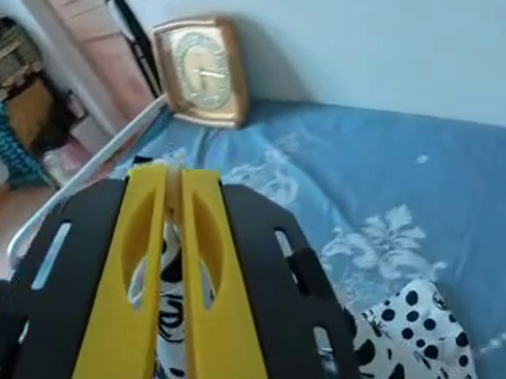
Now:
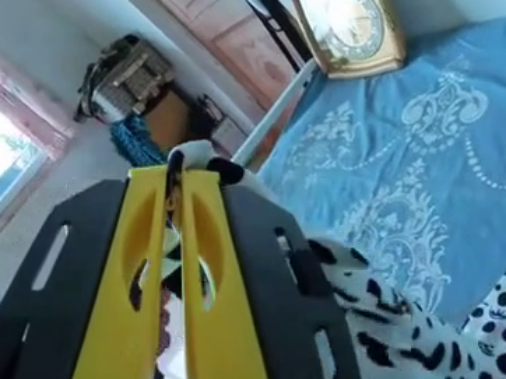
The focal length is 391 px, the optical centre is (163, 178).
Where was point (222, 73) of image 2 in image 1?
[89, 74]
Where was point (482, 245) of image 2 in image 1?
hidden
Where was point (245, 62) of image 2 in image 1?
[111, 70]
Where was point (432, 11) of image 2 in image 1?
[279, 82]
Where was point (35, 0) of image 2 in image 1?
out of view
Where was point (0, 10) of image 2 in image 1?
out of view
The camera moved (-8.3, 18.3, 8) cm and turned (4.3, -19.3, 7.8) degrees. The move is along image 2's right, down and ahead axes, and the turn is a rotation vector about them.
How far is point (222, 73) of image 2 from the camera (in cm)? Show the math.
In image 1: (89, 74)
Lens distortion: small
Corrected for the turn = (89, 74) rotated by (-4.3, 19.3, -7.8) degrees = (211, 108)
Shift in y = 108 - 73 = 35 px
Pixels from centre = 108 - 178 = -70 px
Depth = (focal length * move down - pixels from centre * move ahead) / shift = (391 * 18.3 - (-70) * 8) / 35 = (7155.3 - (-560)) / 35 = 7715.3 / 35 = 220.4 cm
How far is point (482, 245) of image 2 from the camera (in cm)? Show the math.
In image 1: hidden, so can't triangulate
Depth: about 46.6 cm
